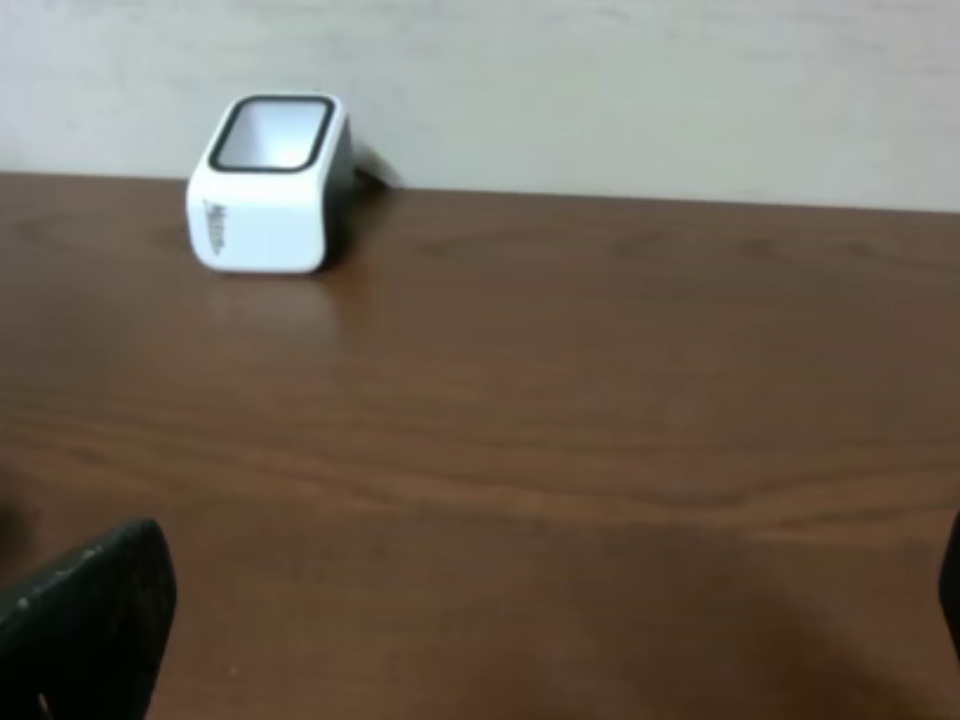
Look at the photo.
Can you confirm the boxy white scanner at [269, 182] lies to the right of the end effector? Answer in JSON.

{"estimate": false}

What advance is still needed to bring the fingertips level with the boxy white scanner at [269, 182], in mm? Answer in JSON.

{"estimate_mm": 386}

